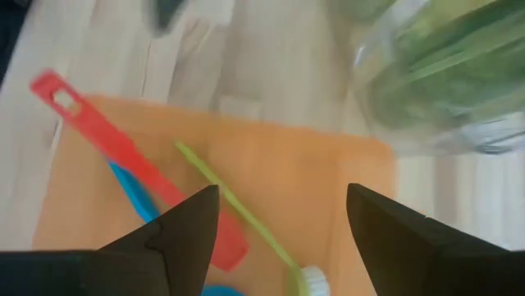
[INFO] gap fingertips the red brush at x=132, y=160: 14.3 centimeters.
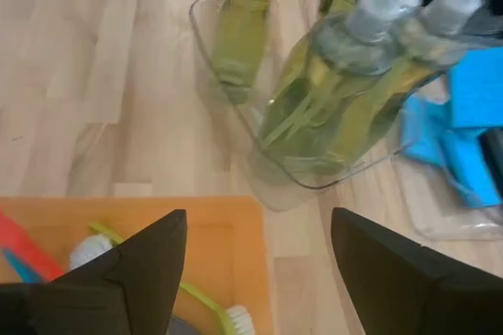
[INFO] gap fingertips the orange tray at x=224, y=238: 23.9 centimeters.
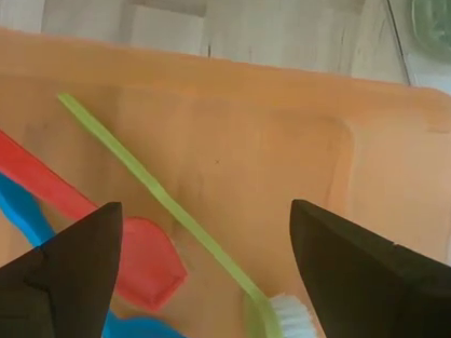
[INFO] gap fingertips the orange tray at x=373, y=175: 15.3 centimeters.
